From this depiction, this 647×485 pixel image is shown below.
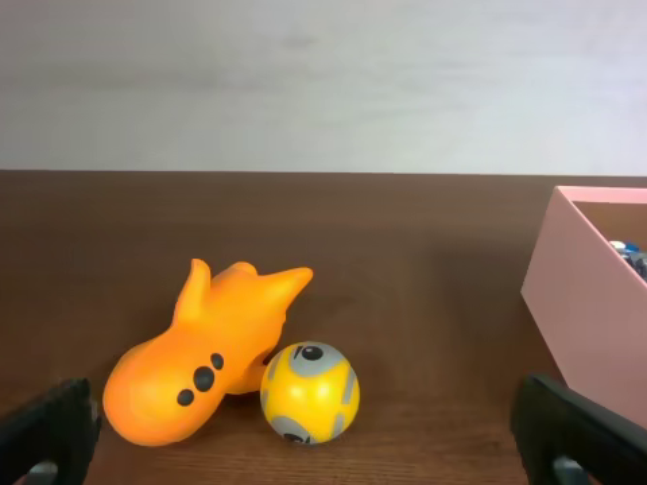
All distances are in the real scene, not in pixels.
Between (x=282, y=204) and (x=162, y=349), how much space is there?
1.015 ft

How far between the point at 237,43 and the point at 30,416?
1.771 feet

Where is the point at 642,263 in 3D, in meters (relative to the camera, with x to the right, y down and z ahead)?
(0.222, 0.015, 0.309)

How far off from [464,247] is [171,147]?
0.410 metres

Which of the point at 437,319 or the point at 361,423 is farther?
the point at 437,319

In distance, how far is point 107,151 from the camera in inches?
23.91

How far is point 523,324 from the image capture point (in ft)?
1.172

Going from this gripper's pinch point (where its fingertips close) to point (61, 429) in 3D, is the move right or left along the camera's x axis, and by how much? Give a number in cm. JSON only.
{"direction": "left", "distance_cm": 4.6}

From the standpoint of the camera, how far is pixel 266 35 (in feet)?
1.736

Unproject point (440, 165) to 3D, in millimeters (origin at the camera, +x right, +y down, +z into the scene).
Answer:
(161, -108, 614)

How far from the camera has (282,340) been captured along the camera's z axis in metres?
0.337

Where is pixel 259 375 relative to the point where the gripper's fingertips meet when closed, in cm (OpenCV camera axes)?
(-3.7, 5.2, 18.5)

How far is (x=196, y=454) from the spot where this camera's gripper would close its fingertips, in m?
0.197

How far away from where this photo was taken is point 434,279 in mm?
408

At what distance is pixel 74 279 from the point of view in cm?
39.7

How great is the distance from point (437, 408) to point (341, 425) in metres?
0.075

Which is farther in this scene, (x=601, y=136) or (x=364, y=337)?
(x=601, y=136)

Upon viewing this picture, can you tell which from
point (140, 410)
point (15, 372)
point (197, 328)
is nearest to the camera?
point (140, 410)

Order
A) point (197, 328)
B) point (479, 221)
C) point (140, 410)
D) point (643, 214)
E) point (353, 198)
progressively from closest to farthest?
point (140, 410)
point (197, 328)
point (643, 214)
point (479, 221)
point (353, 198)

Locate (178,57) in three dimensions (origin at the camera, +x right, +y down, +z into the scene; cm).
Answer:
(-18.2, -23.3, 54.2)

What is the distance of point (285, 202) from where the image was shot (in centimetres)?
53.8

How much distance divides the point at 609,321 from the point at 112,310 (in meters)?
0.362

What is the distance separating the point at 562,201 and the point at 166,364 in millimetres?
288

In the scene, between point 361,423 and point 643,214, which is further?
point 643,214

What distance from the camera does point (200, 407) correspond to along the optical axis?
24.2 cm

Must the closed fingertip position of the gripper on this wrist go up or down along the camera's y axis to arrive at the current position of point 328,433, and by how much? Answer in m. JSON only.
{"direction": "down", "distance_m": 0.071}

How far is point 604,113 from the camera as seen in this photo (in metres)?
0.573
